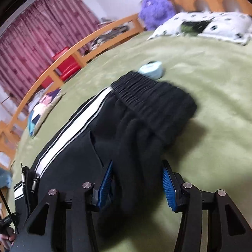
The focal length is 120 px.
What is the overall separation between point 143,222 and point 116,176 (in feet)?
0.194

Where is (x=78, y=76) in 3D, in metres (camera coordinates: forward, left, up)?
(0.812, 0.364, 0.377)

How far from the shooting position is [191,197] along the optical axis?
2.18 inches

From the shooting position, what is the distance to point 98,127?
18.0 centimetres

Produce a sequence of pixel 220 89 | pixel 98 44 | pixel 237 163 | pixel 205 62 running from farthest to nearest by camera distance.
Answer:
pixel 98 44
pixel 205 62
pixel 220 89
pixel 237 163

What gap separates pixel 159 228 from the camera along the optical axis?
0.082m

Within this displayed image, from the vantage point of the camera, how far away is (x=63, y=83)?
0.946 meters

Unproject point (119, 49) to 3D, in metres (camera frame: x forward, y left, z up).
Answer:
(0.799, 0.064, 0.600)

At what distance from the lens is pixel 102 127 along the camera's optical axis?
0.175 m

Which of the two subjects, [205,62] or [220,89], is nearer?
[220,89]

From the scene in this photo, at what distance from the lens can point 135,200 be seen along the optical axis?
0.095 meters

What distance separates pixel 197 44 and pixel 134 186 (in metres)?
0.450

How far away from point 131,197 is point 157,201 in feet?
0.092

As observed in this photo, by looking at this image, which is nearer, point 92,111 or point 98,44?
point 92,111

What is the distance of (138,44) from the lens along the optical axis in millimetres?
660

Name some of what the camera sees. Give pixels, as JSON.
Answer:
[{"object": "pants", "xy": [134, 124]}, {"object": "white spotted pillow", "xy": [206, 25]}]

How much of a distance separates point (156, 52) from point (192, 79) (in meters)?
0.265

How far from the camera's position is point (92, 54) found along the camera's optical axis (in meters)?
0.917
